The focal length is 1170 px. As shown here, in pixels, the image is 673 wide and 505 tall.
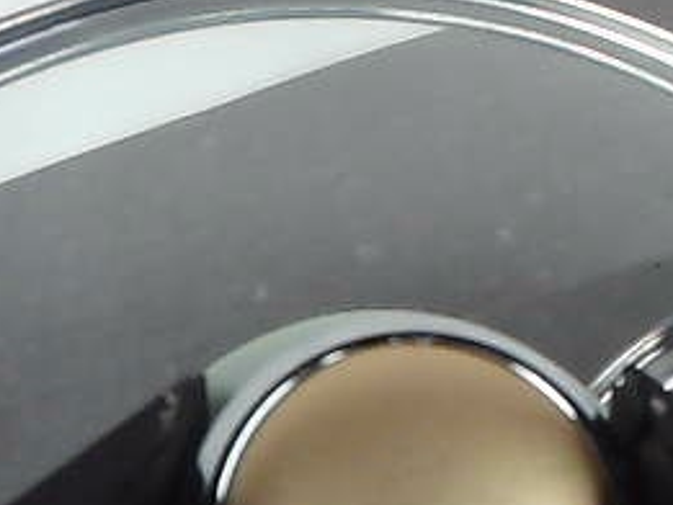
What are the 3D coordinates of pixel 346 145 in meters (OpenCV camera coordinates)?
(0.007, -0.071, 0.771)

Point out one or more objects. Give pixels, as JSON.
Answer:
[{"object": "glass lid", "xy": [339, 42]}]

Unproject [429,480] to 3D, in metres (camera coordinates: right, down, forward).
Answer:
(0.008, 0.020, 0.104)

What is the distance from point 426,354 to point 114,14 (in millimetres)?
73

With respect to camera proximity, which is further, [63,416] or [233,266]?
[233,266]

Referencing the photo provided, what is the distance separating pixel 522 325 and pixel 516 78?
0.216 m

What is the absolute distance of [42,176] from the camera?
0.840 m

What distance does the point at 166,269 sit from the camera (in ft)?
2.411

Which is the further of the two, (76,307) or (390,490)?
(76,307)

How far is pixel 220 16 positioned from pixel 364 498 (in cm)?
8.4

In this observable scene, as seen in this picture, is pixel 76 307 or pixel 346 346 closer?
pixel 346 346

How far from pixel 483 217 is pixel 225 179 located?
0.616ft

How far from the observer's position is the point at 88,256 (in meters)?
0.763

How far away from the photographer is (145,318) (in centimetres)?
71.0

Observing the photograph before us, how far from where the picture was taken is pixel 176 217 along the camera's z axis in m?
0.767

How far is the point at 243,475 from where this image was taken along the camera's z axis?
0.347 feet

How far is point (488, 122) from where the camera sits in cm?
74.8

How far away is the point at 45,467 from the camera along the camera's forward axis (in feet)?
2.130
